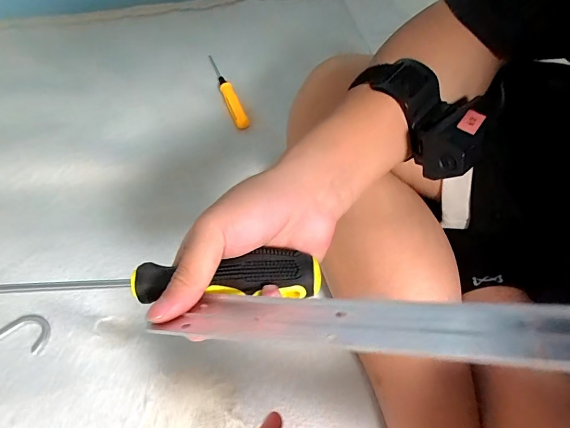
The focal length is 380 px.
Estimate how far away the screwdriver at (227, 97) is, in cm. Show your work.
Edge pixels: (210, 55), (244, 129)
Physical size across the view ~ 10.6 cm
Size in pixels = sqrt((244 - 210)**2 + (129 - 55)**2) = 81 px
Depth = focal length * physical size / size in pixels = 380 * 10.6 / 81 = 49.7 cm
